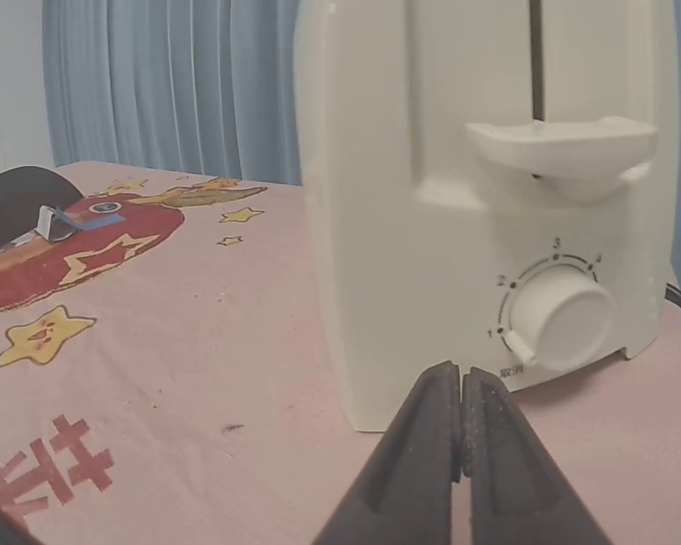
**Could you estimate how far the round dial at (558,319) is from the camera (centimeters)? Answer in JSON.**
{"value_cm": 8.8}

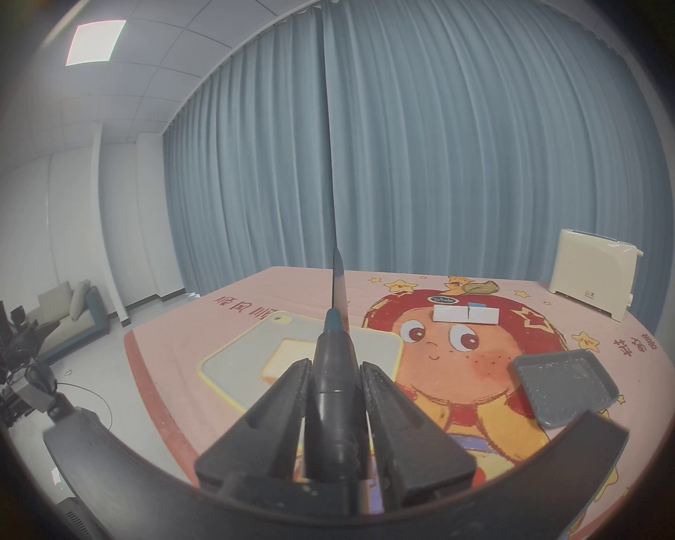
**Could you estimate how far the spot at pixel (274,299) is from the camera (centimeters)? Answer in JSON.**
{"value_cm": 43.3}

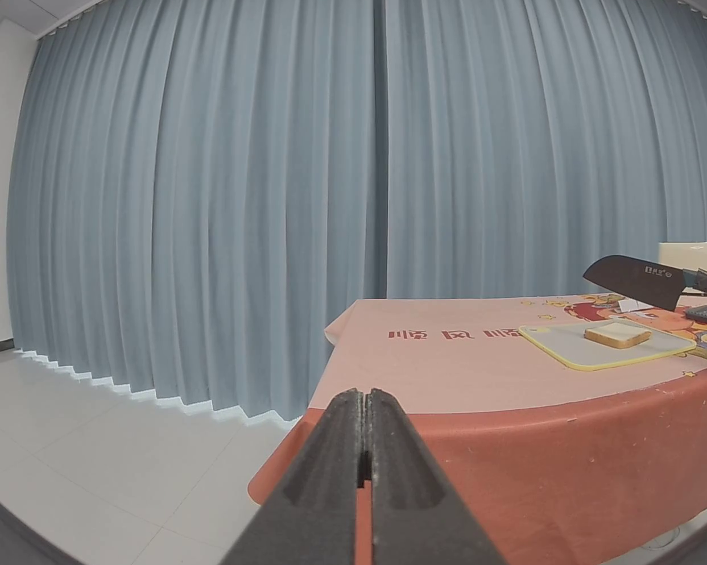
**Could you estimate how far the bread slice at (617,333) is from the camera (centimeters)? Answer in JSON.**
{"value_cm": 37.3}

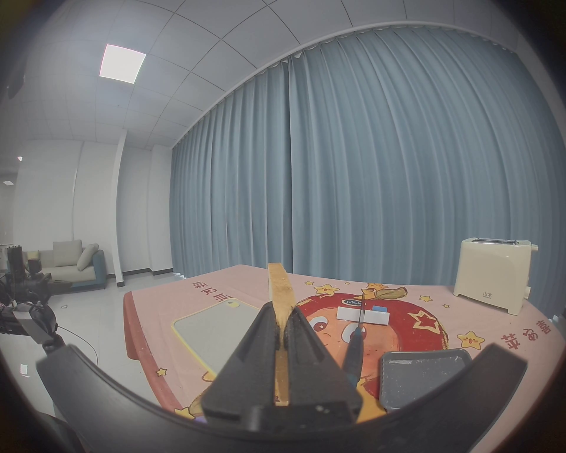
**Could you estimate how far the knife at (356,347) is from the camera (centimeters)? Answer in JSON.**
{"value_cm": 15.4}

